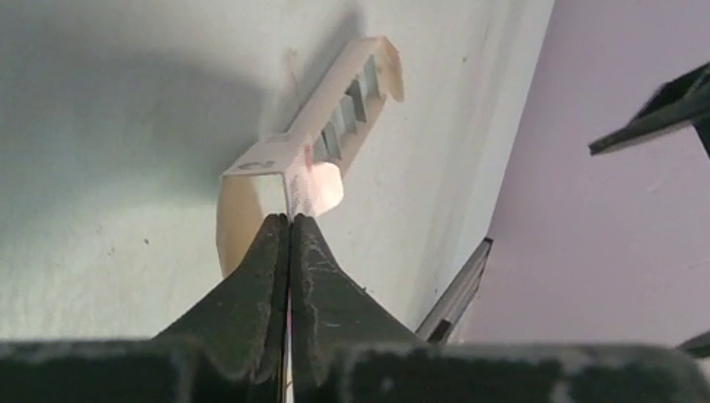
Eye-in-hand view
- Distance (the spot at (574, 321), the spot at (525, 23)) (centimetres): 45.2
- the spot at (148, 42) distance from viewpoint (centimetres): 13.1
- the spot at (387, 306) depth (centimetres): 43.8
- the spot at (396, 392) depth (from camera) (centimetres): 3.3
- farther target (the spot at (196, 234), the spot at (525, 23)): spot at (525, 23)
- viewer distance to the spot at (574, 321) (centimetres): 86.8
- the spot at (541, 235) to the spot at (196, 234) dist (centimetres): 73.4
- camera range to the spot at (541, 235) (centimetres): 85.1
